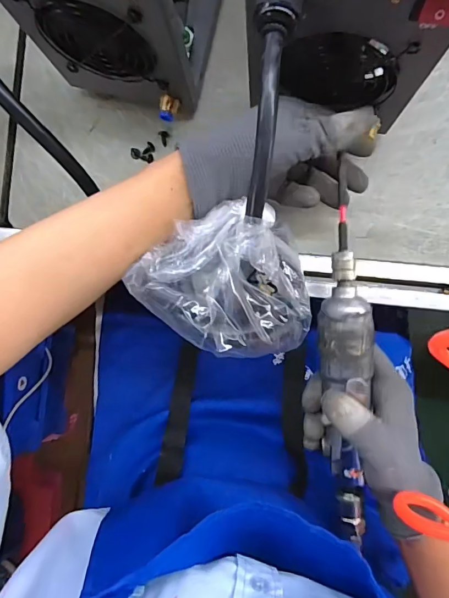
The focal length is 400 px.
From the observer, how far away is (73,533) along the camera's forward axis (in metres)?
0.277

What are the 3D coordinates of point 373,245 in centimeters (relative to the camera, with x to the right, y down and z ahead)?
(13.9, -4.9, 37.3)

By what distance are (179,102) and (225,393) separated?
1.144 ft

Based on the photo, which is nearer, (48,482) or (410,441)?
(410,441)

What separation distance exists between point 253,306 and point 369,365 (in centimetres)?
11.2

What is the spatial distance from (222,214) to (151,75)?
0.152m

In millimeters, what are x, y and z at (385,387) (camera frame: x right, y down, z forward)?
(123, 68, 308)

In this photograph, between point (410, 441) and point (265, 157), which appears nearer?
point (265, 157)

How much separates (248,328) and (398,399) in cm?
13.6

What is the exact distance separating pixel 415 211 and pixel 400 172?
0.131ft

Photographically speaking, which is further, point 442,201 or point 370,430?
point 442,201

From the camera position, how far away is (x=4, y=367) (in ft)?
0.841

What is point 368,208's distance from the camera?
37.7cm

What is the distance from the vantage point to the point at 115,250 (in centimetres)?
26.1

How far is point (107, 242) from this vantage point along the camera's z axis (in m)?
0.253

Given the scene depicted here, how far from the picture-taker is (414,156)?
37.7 centimetres

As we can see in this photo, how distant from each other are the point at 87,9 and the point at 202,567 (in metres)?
0.370

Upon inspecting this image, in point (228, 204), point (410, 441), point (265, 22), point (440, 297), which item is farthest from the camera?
point (440, 297)

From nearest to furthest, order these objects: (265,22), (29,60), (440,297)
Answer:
(265,22) < (440,297) < (29,60)

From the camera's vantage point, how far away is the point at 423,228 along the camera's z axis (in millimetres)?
372

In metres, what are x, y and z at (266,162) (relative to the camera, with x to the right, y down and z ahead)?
(0.024, -0.078, 0.230)

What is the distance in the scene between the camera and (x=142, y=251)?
10.91 inches

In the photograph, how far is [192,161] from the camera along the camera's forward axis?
0.256m
